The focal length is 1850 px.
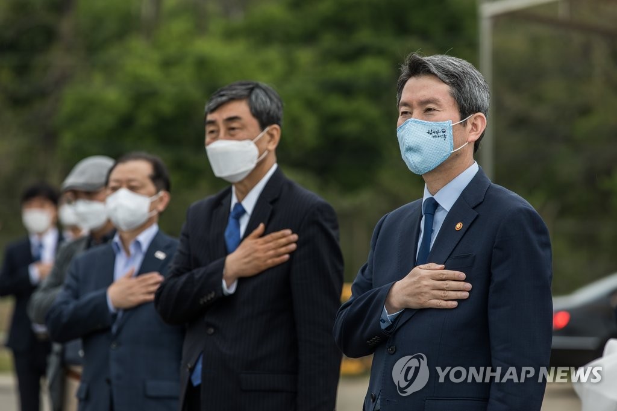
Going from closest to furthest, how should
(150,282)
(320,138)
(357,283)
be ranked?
1. (357,283)
2. (150,282)
3. (320,138)

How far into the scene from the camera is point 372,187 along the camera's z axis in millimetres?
59844

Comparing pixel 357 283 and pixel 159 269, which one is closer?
pixel 357 283

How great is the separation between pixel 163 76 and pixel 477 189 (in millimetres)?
48408

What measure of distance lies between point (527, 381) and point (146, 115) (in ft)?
163

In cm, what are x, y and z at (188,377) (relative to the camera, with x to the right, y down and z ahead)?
(-53, 76, 817)

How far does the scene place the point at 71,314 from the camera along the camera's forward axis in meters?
9.42

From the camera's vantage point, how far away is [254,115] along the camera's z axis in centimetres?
859

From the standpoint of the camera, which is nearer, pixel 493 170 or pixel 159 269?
pixel 159 269

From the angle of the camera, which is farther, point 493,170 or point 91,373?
point 493,170

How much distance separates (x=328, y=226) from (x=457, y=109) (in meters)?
2.01

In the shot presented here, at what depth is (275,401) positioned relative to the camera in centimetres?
780

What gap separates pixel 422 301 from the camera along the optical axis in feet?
19.2

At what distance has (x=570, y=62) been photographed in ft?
91.7

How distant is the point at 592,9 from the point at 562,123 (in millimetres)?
5478

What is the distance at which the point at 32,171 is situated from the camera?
6325 centimetres

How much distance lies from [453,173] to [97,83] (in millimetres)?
49407

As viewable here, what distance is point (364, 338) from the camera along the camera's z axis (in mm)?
6293

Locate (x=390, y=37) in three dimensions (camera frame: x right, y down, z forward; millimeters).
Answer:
(2716, -5562, 61187)

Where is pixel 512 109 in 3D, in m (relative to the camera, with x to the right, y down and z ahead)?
(3.29, -1.55, 29.91)

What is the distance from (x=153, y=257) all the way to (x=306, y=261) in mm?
1865

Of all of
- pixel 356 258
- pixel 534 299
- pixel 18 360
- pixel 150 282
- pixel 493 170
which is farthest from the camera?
pixel 356 258

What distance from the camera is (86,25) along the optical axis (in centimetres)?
6562
